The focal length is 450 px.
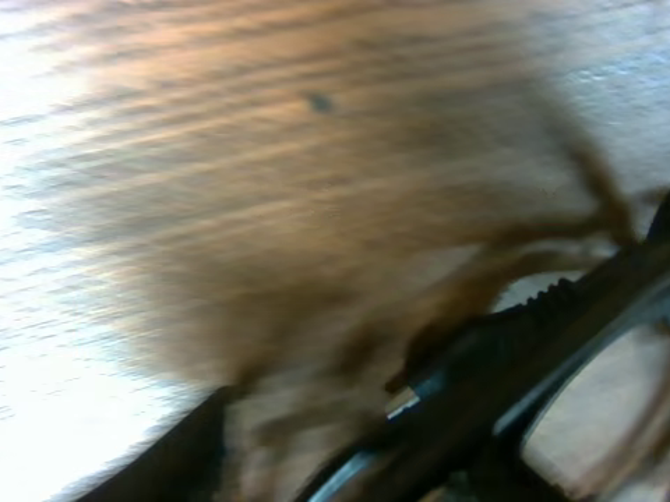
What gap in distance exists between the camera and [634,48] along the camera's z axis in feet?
0.31

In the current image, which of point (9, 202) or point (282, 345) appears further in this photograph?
point (282, 345)

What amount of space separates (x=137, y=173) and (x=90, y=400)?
5.0 cm

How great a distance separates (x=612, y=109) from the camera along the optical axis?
98 mm

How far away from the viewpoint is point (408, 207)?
0.10 meters

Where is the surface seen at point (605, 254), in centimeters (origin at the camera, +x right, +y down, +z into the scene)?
(6.8, 0.1, 11.2)

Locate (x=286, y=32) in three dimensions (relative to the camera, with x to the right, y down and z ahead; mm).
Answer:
(-8, -38, 79)

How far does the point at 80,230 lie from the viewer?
8.3 centimetres

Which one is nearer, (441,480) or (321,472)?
(441,480)

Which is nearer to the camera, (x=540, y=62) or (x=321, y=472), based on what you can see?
(x=540, y=62)

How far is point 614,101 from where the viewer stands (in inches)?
3.83

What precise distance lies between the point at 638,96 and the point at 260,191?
0.09 meters

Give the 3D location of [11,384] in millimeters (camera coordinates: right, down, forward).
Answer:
(-65, 27, 91)

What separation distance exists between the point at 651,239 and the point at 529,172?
0.107 feet

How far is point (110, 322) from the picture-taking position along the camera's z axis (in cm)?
9.1

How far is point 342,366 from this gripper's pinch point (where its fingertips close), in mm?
13

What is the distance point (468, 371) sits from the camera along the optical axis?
95 millimetres

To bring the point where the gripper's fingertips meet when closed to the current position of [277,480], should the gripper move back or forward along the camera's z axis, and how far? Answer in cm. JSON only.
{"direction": "forward", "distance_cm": 1.9}

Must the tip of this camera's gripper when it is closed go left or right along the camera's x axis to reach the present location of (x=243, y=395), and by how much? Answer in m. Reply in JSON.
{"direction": "left", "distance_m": 0.021}

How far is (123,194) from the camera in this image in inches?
3.25

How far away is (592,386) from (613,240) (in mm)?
45

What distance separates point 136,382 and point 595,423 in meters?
0.13

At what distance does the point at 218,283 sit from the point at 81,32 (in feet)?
0.16

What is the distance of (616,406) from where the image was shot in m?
0.13

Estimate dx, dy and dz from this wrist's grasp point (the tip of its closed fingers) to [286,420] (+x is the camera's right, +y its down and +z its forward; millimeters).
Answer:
(-12, 7, 13)
